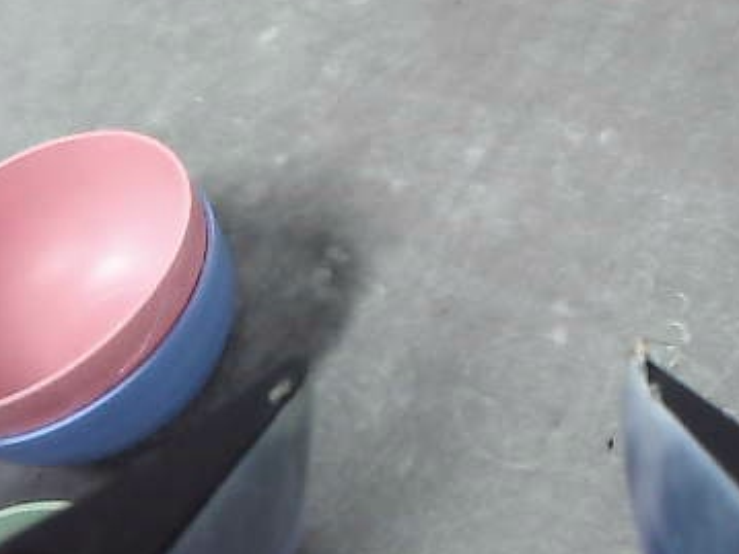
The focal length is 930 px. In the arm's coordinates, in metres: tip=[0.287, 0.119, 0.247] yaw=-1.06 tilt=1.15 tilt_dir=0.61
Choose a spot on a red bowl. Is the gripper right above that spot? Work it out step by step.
Red bowl: pixel (31, 270)
Going straight down, the gripper lands: below the picture
Error right in the picture ≈ -0.256 m
Error up in the picture ≈ 0.216 m
Picture right, in the arm's axes = (cos(yaw), sin(yaw)) = (cos(-1.06), sin(-1.06)) = (0.489, -0.872)
Picture up, in the arm's axes = (-sin(yaw), cos(yaw)) = (0.872, 0.489)
Move = error right × picture right + error up × picture up = -0.256 × (0.489, -0.872) + 0.216 × (0.872, 0.489) = (0.063, 0.329) m
Goal = tip + move = (0.287, 0.119) + (0.063, 0.329) = (0.350, 0.448) m
Length of the move = √(0.063² + 0.329²) = 0.335 m
Lined up (within 0.02 m)? 0.335 ≥ 0.02, so no
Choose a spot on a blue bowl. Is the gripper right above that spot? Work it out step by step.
Blue bowl: pixel (149, 375)
Going straight down, the gripper lands: below the picture
Error right in the picture ≈ -0.159 m
Error up in the picture ≈ 0.127 m
Picture right, in the arm's axes = (cos(yaw), sin(yaw)) = (cos(-1.06), sin(-1.06)) = (0.489, -0.872)
Picture up, in the arm's axes = (-sin(yaw), cos(yaw)) = (0.872, 0.489)
Move = error right × picture right + error up × picture up = -0.159 × (0.489, -0.872) + 0.127 × (0.872, 0.489) = (0.033, 0.201) m
Goal = tip + move = (0.287, 0.119) + (0.033, 0.201) = (0.320, 0.320) m
Length of the move = √(0.033² + 0.201²) = 0.204 m
Lined up (within 0.02 m)? 0.204 ≥ 0.02, so no
